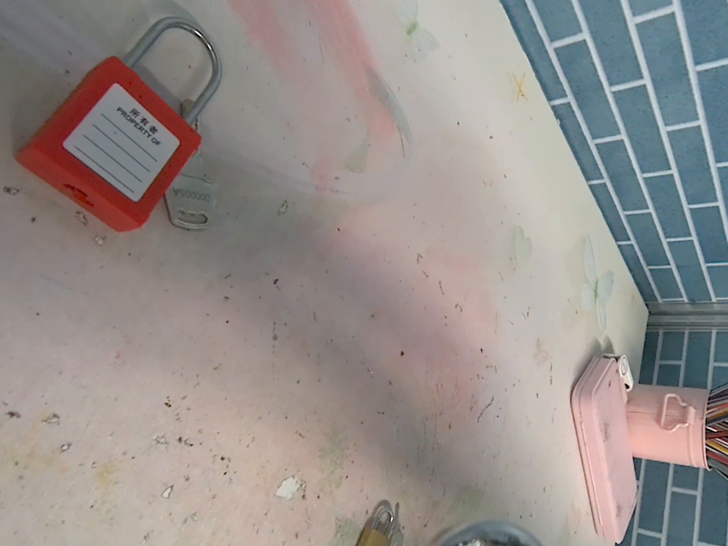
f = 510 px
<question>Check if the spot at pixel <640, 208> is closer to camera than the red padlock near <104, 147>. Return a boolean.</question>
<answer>false</answer>
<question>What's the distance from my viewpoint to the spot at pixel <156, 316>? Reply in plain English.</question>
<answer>The camera sees the spot at pixel <156, 316> at a depth of 24.0 cm.</answer>
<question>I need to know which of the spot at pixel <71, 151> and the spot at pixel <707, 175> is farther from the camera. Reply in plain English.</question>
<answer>Comparing the spot at pixel <707, 175> and the spot at pixel <71, 151>, the more distant object is the spot at pixel <707, 175>.</answer>
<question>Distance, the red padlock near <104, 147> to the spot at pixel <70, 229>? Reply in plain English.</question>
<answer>The actual distance between the red padlock near <104, 147> and the spot at pixel <70, 229> is close to 3.3 cm.</answer>
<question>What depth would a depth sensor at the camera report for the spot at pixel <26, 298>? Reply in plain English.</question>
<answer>The spot at pixel <26, 298> sits 21.2 cm from the camera.</answer>
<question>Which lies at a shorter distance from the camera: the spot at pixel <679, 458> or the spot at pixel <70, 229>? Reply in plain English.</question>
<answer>Of the spot at pixel <70, 229> and the spot at pixel <679, 458>, the one nearer the lens is the spot at pixel <70, 229>.</answer>
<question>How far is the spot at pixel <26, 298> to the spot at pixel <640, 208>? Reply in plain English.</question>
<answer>As the crow flies, the spot at pixel <26, 298> to the spot at pixel <640, 208> is 62.8 cm.</answer>
